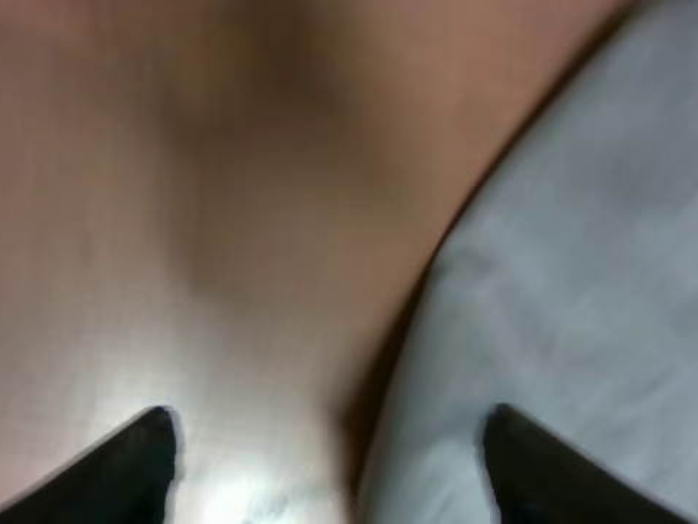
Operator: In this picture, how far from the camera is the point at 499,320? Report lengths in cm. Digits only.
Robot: 25.7
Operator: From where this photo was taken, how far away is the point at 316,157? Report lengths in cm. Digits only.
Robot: 22.7
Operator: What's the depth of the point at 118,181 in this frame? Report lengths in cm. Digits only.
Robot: 20.3
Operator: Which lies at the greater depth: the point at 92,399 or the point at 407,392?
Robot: point at 407,392
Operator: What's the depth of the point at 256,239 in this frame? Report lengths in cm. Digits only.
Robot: 22.0
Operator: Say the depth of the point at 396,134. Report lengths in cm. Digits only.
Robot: 23.8
